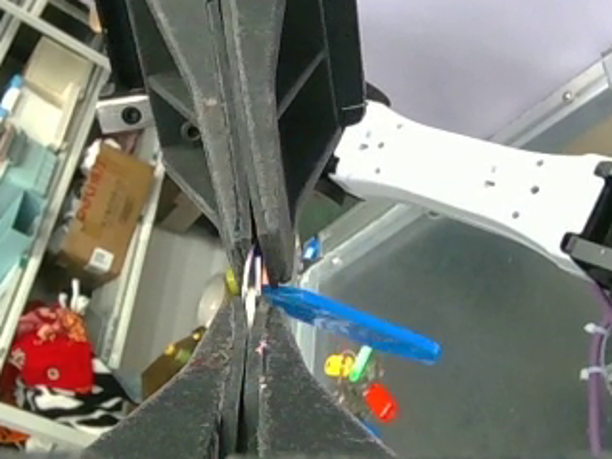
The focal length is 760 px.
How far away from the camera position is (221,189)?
153 mm

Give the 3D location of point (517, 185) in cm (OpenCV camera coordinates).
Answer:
(12.5, -2.6, 45.2)

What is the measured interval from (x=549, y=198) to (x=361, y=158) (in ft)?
0.459

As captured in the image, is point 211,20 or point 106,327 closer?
point 211,20

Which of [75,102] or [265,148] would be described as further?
[75,102]

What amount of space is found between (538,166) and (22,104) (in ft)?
7.202

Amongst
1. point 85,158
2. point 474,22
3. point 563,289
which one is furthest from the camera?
point 85,158

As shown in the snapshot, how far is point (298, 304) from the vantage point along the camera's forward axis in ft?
0.508

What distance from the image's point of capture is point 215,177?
15.4 centimetres

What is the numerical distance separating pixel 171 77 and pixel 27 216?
213.1cm

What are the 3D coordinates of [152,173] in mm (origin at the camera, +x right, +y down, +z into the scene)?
(-524, -190, 2559)

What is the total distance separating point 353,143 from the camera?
53.2 centimetres

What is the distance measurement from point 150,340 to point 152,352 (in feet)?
0.132

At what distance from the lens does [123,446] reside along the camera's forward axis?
3.18 inches

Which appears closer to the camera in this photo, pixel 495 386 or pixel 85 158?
pixel 495 386

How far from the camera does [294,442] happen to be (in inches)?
3.24

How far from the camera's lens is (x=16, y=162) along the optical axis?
2194 mm

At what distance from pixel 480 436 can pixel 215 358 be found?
0.545 m

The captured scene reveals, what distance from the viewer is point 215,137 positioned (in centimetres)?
15.5

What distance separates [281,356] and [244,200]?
0.152 feet

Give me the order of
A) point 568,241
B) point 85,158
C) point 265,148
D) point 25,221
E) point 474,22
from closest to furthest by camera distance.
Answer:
point 265,148
point 568,241
point 474,22
point 25,221
point 85,158

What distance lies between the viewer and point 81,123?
2461 mm

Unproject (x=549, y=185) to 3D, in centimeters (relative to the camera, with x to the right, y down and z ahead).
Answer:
(14.0, -2.5, 43.7)
